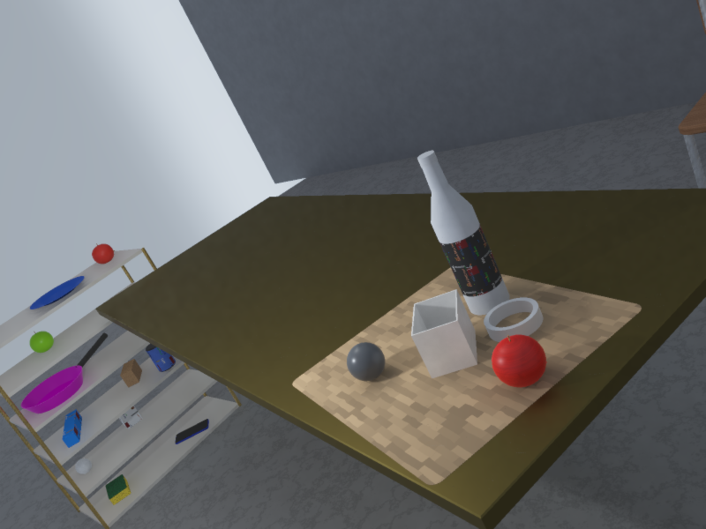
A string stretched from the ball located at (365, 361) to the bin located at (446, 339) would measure 153 mm.
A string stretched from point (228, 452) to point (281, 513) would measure 521 mm.
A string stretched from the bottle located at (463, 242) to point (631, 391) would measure 1041 mm.
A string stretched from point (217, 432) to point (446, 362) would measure 1875 mm.
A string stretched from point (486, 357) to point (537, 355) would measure 149 mm.
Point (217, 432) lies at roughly 2777 mm from the camera.
